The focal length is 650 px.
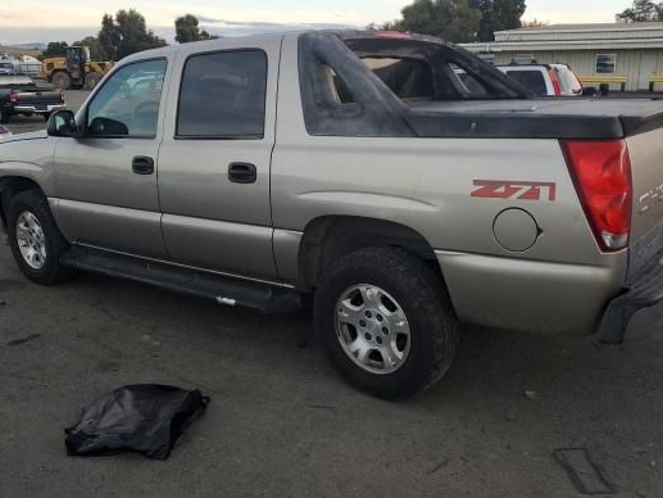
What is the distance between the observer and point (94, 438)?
3.12 m

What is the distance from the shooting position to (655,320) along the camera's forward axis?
2.79 metres

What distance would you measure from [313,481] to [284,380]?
0.98 m

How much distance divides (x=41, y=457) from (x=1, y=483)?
0.68 ft

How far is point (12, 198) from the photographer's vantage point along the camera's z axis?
5626mm

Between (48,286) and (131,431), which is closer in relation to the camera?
(131,431)

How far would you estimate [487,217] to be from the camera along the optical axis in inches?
113

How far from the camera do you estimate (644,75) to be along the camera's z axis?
35.6 metres

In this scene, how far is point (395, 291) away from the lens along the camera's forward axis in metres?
3.23

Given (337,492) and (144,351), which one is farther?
(144,351)

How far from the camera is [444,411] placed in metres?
3.40

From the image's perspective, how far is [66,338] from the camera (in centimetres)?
445

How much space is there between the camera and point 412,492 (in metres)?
2.76

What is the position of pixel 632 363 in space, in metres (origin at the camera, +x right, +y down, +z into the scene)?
(1.79, 0.68, 3.85)

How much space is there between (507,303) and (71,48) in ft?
143

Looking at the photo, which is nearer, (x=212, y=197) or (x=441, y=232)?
(x=441, y=232)

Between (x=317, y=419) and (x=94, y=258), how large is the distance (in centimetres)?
244

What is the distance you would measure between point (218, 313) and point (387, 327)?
1866 mm

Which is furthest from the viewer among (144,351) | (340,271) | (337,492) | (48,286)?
(48,286)

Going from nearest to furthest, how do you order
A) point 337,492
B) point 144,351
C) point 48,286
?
point 337,492
point 144,351
point 48,286

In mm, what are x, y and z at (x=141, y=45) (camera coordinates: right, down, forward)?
(-19811, -21235, 67630)

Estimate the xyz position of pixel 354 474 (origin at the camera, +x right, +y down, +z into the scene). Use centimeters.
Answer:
(10, 99, 290)

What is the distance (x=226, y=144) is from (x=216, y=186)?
0.84 ft
